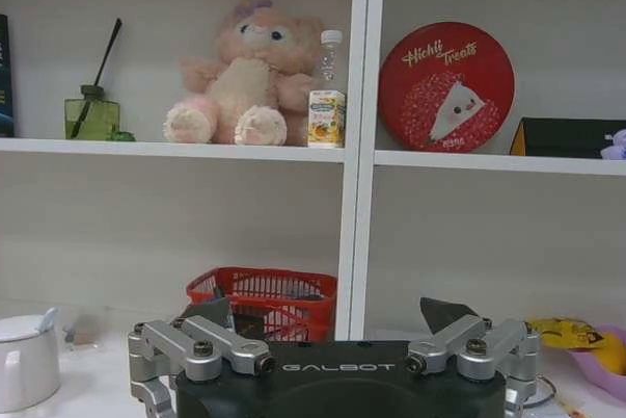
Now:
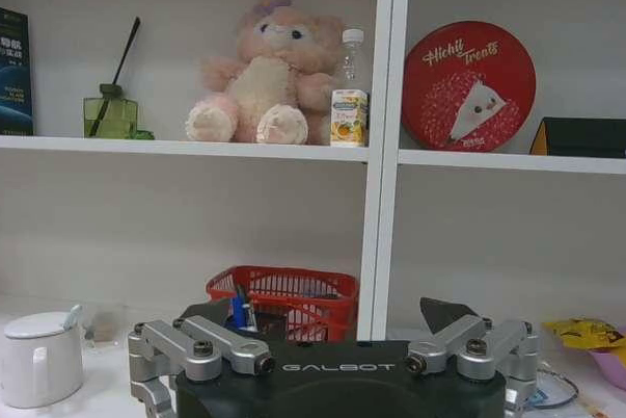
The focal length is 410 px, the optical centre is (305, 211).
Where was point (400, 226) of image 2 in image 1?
[382, 226]
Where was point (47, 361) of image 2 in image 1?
[20, 365]
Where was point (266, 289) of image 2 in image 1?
[249, 290]
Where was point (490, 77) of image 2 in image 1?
[469, 78]
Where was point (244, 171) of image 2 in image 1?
[227, 172]
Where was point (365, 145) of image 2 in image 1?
[342, 145]
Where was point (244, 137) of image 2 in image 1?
[223, 139]
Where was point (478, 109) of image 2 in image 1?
[457, 110]
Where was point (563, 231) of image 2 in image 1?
[544, 231]
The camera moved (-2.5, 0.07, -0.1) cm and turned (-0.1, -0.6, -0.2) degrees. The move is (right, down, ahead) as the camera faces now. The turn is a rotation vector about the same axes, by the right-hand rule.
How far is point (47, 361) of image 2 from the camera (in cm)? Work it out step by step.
Match in image 1: (20, 365)
Lens distortion: small
With the camera's turn undone = (20, 365) rotated by (0.1, 0.6, 0.2) degrees = (26, 362)
Shift in x = 26 - 47 = -21 px
Pixels from centre = 26 - 305 = -279 px
Depth = (focal length * move right - pixels from centre * move ahead) / shift = (410 * (-2.5) - (-279) * (-0.1)) / (-21) = (-1025 - 27.9) / (-21) = -1052.9 / (-21) = 50.1 cm
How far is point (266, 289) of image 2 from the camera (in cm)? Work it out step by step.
Match in image 1: (249, 290)
Lens distortion: small
With the camera's turn undone = (249, 290) rotated by (0.1, 0.6, 0.2) degrees = (253, 289)
Shift in x = 253 - 266 = -13 px
Pixels from centre = 253 - 305 = -52 px
Depth = (focal length * move right - pixels from centre * move ahead) / shift = (410 * (-2.5) - (-52) * (-0.1)) / (-13) = (-1025 - 5.2) / (-13) = -1030.2 / (-13) = 79.2 cm
